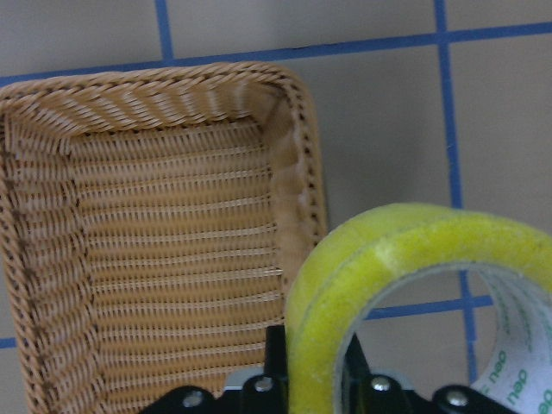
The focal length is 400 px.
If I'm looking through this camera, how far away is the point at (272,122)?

32.8cm

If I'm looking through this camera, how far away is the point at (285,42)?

35.0cm

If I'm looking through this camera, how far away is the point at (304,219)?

30.3cm

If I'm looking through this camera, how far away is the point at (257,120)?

34.5cm

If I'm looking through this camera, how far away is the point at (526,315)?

15.8cm

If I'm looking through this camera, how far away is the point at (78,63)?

35.1cm

